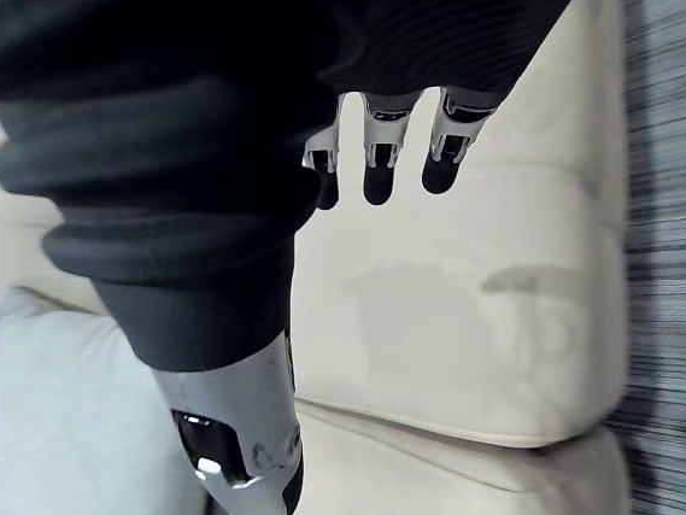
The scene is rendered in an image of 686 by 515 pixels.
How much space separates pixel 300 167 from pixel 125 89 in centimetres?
2.7

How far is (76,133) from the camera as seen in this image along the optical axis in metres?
0.044

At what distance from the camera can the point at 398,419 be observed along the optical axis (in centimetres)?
30.2

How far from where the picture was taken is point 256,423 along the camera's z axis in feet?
0.241

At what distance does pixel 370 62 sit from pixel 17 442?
0.566 m

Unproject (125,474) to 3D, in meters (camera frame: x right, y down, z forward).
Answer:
(-0.240, 0.241, 0.381)

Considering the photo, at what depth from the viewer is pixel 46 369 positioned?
17.68 inches

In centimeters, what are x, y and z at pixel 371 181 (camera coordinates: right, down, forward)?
(1.4, -3.7, 18.1)

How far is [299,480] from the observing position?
0.093 metres

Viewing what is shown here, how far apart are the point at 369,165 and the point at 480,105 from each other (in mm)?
61

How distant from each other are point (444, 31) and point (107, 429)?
1.641ft

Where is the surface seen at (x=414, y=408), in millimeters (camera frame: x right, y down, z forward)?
(58, 123, 296)

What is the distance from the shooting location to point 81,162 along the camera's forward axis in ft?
0.150

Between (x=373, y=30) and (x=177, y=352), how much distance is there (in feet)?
0.214

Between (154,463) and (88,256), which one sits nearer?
(88,256)

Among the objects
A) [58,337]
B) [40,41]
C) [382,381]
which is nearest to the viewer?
[40,41]

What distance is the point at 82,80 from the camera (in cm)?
4.0

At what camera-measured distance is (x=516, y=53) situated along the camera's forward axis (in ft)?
0.270

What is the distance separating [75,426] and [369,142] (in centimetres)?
47.5

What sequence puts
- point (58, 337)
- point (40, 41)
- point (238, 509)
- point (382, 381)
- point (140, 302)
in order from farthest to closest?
point (58, 337) → point (382, 381) → point (238, 509) → point (140, 302) → point (40, 41)

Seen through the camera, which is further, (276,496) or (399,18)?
(276,496)

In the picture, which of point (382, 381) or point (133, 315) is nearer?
point (133, 315)

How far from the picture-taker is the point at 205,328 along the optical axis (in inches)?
2.41
